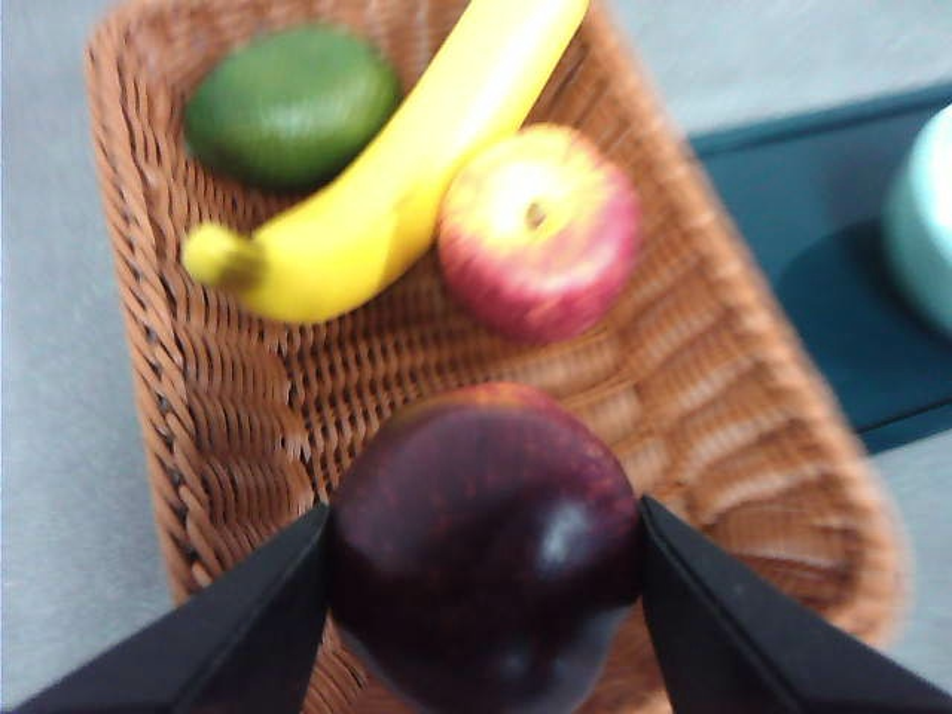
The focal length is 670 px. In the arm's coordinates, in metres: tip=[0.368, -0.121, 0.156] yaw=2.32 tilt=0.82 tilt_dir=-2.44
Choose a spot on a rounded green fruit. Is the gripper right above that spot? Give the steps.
Rounded green fruit: at (290, 103)
Going straight down, the gripper lands at: (492, 520)
Error right in the image ≈ -0.067 m
Error up in the image ≈ 0.160 m
Image right, in the arm's axes = (cos(yaw), sin(yaw)) = (cos(2.32), sin(2.32)) = (-0.681, 0.732)
Image up, in the arm's axes = (-sin(yaw), cos(yaw)) = (-0.732, -0.681)
Move = error right * image right + error up * image up = -0.067 * (-0.681, 0.732) + 0.160 * (-0.732, -0.681) = (-0.071, -0.158) m
Goal = tip + move = (0.368, -0.121) + (-0.071, -0.158) = (0.297, -0.279) m
Length of the move = sqrt((-0.071)^2 + (-0.158)^2) = 0.173 m
Lined up (within 0.02 m)? 0.173 >= 0.02, so no
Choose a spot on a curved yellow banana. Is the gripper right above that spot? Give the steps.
Curved yellow banana: at (394, 170)
Going straight down, the gripper lands at: (492, 520)
Error right in the image ≈ -0.030 m
Error up in the image ≈ 0.137 m
Image right, in the arm's axes = (cos(yaw), sin(yaw)) = (cos(2.32), sin(2.32)) = (-0.681, 0.732)
Image up, in the arm's axes = (-sin(yaw), cos(yaw)) = (-0.732, -0.681)
Move = error right * image right + error up * image up = -0.030 * (-0.681, 0.732) + 0.137 * (-0.732, -0.681) = (-0.080, -0.115) m
Goal = tip + move = (0.368, -0.121) + (-0.080, -0.115) = (0.288, -0.236) m
Length of the move = sqrt((-0.080)^2 + (-0.115)^2) = 0.140 m
Lined up (within 0.02 m)? 0.140 >= 0.02, so no
